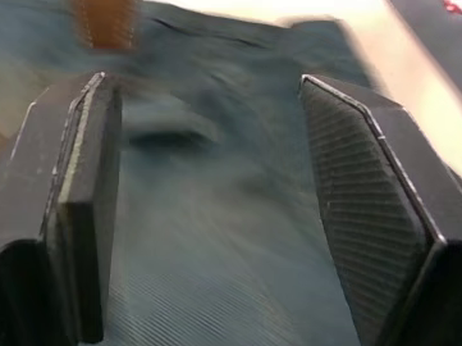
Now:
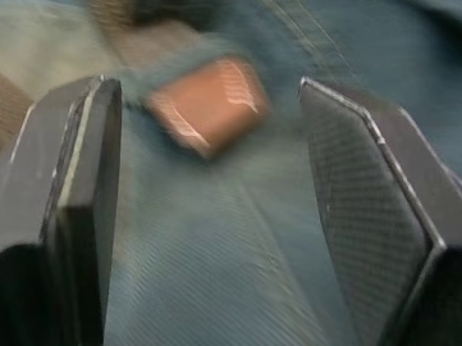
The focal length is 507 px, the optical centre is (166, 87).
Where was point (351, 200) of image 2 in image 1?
on the gripper
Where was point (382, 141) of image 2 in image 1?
on the gripper
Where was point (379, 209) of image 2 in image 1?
on the gripper
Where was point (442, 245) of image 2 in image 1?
on the gripper
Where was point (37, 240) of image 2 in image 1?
on the gripper
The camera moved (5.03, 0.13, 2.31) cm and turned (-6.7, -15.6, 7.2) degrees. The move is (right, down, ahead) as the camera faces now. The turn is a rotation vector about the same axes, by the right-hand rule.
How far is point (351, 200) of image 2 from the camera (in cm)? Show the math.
Same point in image 1: it moves with the camera, so can't triangulate
Estimated depth ≈ 7.4 cm
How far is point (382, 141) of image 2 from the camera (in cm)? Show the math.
Same point in image 1: it moves with the camera, so can't triangulate
Estimated depth ≈ 6.8 cm
